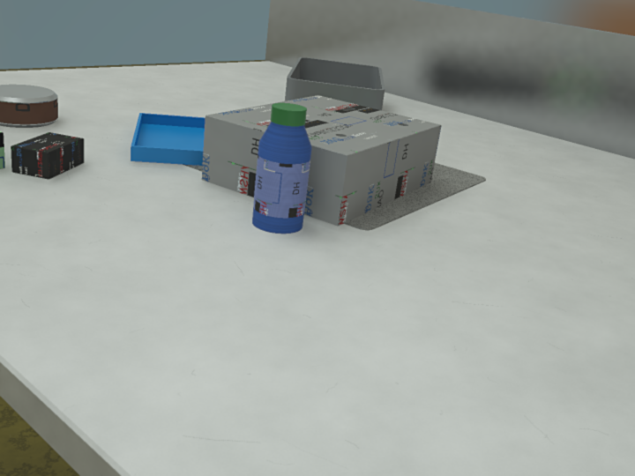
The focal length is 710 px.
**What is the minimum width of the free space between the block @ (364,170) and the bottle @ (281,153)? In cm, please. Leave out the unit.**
1.3

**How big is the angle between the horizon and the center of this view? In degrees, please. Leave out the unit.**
22

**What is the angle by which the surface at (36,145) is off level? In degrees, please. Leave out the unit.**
1

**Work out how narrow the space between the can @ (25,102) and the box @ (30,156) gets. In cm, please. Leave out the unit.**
11.4

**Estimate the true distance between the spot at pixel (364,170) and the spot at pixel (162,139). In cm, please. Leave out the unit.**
29.2

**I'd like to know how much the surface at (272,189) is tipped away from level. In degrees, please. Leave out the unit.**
90

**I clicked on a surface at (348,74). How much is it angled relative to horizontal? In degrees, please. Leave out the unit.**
90

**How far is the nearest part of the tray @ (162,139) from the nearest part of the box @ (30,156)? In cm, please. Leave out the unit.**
4.7

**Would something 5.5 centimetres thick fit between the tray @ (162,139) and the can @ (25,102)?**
yes

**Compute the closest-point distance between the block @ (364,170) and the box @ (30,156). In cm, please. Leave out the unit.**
12.5

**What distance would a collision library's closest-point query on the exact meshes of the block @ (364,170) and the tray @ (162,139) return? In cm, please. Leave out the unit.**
0.6

